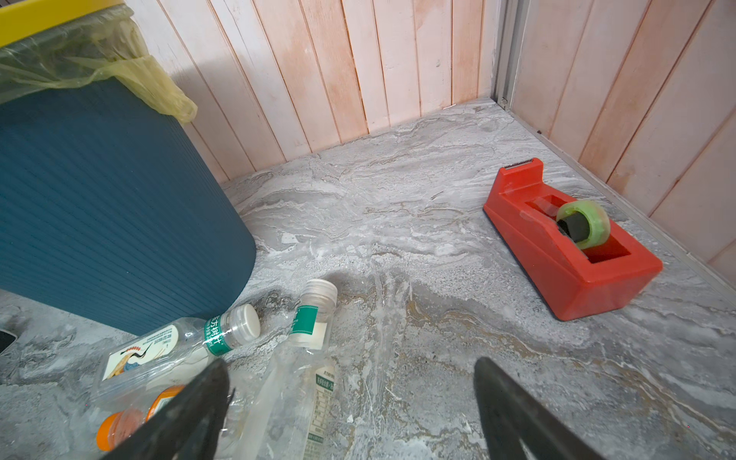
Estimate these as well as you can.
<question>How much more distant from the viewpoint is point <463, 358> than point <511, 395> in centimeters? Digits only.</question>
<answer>17.2</answer>
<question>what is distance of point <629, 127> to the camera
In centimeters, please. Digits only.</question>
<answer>33.1</answer>
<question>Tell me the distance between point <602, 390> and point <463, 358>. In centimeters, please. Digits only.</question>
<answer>10.3</answer>
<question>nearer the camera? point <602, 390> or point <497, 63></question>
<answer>point <602, 390></answer>
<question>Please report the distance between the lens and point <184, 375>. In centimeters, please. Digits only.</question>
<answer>27.5</answer>
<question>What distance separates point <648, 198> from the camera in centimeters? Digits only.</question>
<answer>33.0</answer>
